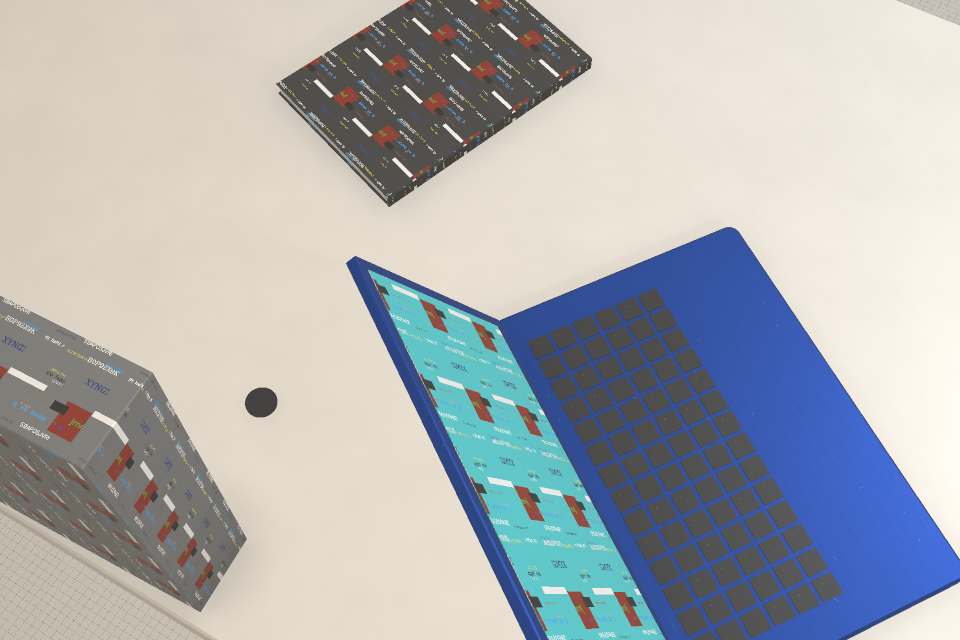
estimated depth of the laptop at (663, 456): 83.7 cm
estimated depth of the book at (430, 86): 99.6 cm
estimated depth of point (13, 486): 72.8 cm
estimated depth of the coin at (261, 402): 86.8 cm
